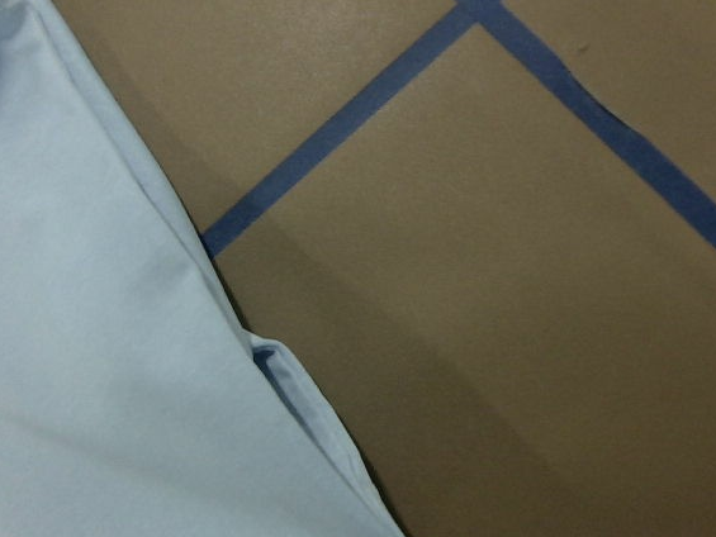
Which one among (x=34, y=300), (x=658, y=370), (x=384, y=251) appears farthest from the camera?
(x=34, y=300)

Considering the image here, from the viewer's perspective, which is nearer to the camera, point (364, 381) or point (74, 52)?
point (364, 381)

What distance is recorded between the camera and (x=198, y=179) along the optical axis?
0.217 meters

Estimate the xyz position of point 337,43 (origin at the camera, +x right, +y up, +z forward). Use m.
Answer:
(-0.007, 0.082, 0.213)

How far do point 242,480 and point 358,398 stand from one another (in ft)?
0.149

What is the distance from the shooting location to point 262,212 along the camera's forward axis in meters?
0.210

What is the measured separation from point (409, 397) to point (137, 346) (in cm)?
9.6

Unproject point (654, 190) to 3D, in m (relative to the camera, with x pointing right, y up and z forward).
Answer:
(0.092, 0.024, 0.182)

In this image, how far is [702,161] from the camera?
18.0cm

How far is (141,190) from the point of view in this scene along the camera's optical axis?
214mm

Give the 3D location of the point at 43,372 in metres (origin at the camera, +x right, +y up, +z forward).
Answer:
(-0.114, -0.038, 0.214)

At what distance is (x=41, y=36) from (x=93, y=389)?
0.470 ft

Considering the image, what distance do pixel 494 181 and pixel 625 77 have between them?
0.174ft

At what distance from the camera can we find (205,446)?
196 millimetres

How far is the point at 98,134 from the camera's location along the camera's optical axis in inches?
8.76

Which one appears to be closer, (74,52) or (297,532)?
(297,532)

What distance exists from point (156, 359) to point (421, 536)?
0.105 metres

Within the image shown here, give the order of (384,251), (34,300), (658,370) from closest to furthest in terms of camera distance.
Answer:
(658,370), (384,251), (34,300)

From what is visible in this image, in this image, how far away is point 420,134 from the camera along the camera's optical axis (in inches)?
7.91

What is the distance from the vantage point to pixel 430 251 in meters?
0.194

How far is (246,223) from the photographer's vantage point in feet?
0.691

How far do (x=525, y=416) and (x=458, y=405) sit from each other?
0.067 ft
